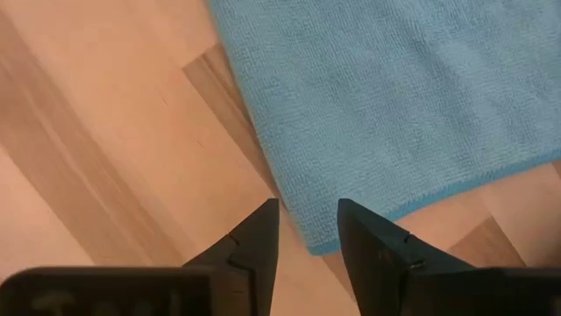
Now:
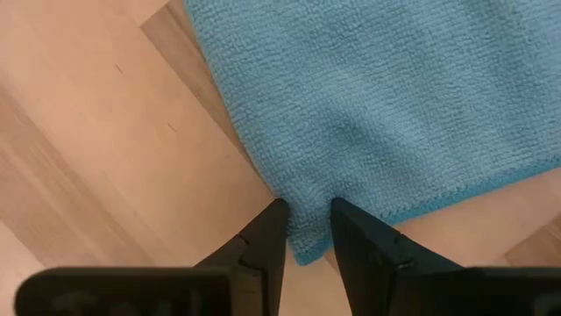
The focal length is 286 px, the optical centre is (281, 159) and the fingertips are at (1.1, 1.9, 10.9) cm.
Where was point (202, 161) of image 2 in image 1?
[222, 171]
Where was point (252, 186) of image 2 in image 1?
[260, 191]
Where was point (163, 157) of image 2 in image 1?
[193, 167]
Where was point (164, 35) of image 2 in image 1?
[201, 78]
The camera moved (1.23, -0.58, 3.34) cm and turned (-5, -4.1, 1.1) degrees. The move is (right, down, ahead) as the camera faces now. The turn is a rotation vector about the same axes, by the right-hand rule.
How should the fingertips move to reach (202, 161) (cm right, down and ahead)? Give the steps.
Match in image 1: (222, 171)
Lens distortion: small
Without the rotation = (222, 171) rotated by (5, 4.1, -1.1) degrees = (243, 147)
Disparity in x = 243 − 202 = 41 px
Pixels from centre = 243 − 281 = -38 px
Depth = (focal length × move right − pixels from centre × move ahead) / disparity = (286 × 1.23 − (-38) × 3.34) / 41 = (351.78 − (-126.92)) / 41 = 478.7 / 41 = 11.7 cm
Right of the camera = (x − centre x) × depth / focal length = (202 − 281) × 11.7 / 286 = -3.2 cm
Down from the camera = (y − centre y) × depth / focal length = (161 − 159) × 11.7 / 286 = 0.1 cm
Offset = (right, down, depth) − fingertips = (-3.2, 0.1, 11.7) − (1.1, 1.9, 10.9) = (-4.3, -1.8, 0.8) cm
Would closing now pinch that exact spot? maybe
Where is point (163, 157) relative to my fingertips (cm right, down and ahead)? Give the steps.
Match in image 1: (193, 167)
Lens distortion: small
Without the rotation = (193, 167) rotated by (5, 4.1, -1.1) degrees = (215, 144)
Disparity in x = 215 − 163 = 52 px
Pixels from centre = 215 − 281 = -66 px
Depth = (focal length × move right − pixels from centre × move ahead) / disparity = (286 × 1.23 − (-66) × 3.34) / 52 = (351.78 − (-220.44)) / 52 = 572.22 / 52 = 11.0 cm
Right of the camera = (x − centre x) × depth / focal length = (163 − 281) × 11.0 / 286 = -4.5 cm
Down from the camera = (y − centre y) × depth / focal length = (157 − 159) × 11.0 / 286 = -0.1 cm
Offset = (right, down, depth) − fingertips = (-4.5, -0.1, 11.0) − (1.1, 1.9, 10.9) = (-5.6, -2.0, 0.1) cm
Would closing now pinch that exact spot? no
